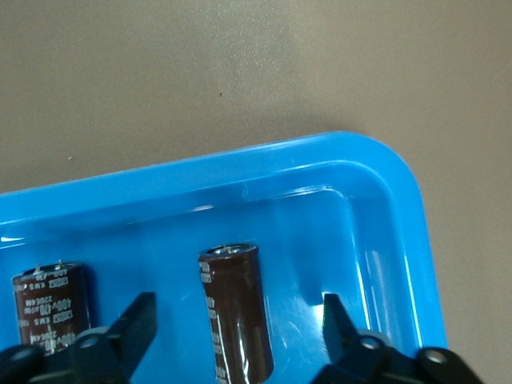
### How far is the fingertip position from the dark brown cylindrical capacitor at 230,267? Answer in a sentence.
Measured from the fingertips, the dark brown cylindrical capacitor at 230,267 is 41 millimeters away.

